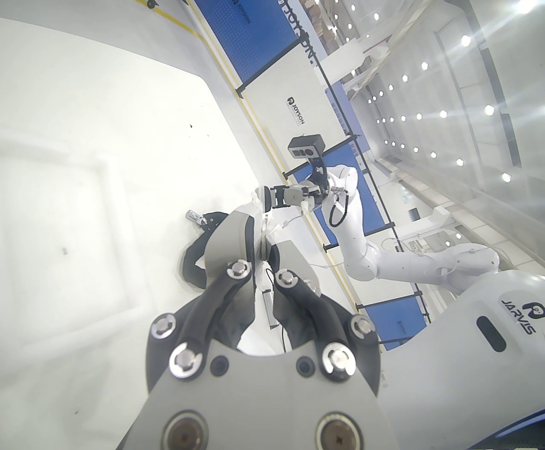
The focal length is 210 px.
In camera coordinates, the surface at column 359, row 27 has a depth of 475 cm.
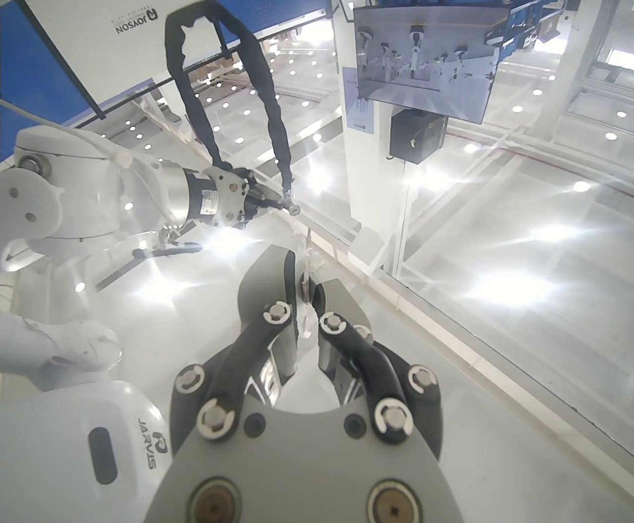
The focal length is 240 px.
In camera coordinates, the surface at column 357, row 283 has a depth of 581 cm.
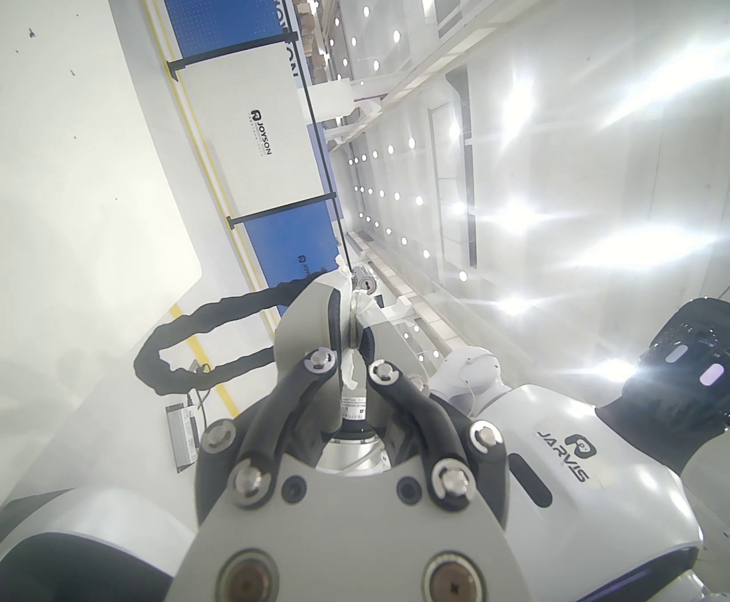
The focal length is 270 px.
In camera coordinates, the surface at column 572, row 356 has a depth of 407 cm.
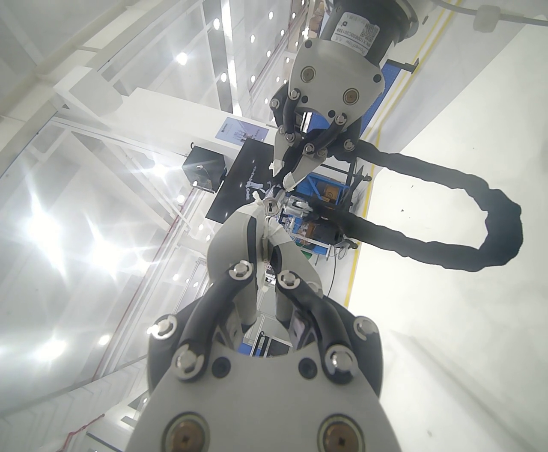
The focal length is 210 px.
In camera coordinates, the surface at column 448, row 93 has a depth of 155 cm.
